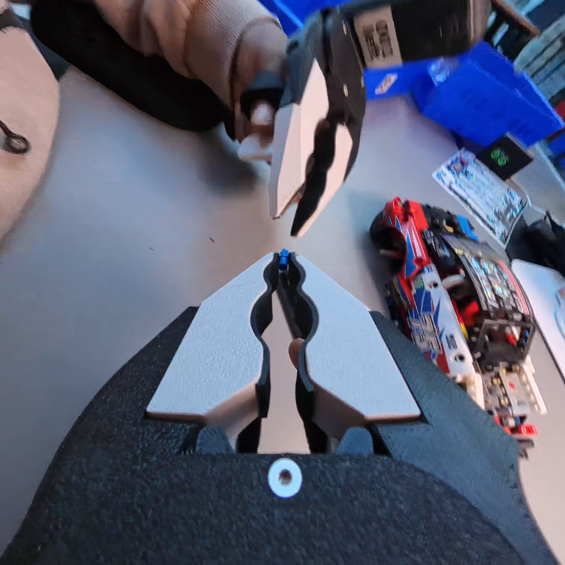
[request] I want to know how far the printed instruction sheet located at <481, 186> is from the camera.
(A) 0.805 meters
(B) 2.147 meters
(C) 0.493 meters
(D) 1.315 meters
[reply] (C) 0.493 meters
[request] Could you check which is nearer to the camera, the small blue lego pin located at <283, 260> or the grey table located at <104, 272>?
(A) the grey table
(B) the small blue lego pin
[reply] (B) the small blue lego pin
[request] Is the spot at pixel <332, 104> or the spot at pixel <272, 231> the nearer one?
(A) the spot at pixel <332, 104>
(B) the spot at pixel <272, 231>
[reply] (A) the spot at pixel <332, 104>
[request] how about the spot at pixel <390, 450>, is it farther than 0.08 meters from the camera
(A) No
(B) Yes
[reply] (A) No
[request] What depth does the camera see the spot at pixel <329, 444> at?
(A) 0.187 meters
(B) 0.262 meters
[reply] (A) 0.187 meters
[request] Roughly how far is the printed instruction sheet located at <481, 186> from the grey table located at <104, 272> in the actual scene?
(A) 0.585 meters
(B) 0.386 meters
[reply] (A) 0.585 meters
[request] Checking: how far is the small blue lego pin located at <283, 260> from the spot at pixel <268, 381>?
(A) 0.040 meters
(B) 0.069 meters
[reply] (B) 0.069 meters
